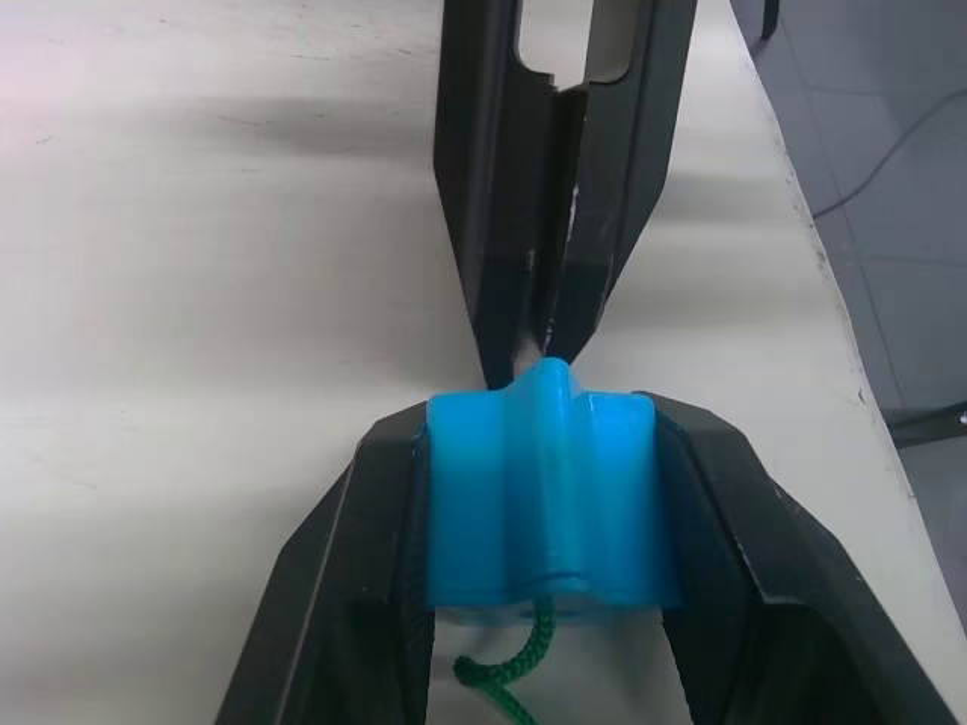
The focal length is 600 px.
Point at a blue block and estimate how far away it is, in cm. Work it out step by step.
Pixel: (546, 491)
Opposite edges: (553, 360), (553, 597)
Size in pixels = 597 - 360 = 237 px
Physical size ≈ 2.8 cm
Distance from the camera = focal length * physical size / size in pixels = 600 * 2.8 / 237 = 7.1 cm
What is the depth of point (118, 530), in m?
0.090
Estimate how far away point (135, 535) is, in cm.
9.0
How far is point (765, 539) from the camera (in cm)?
6.1
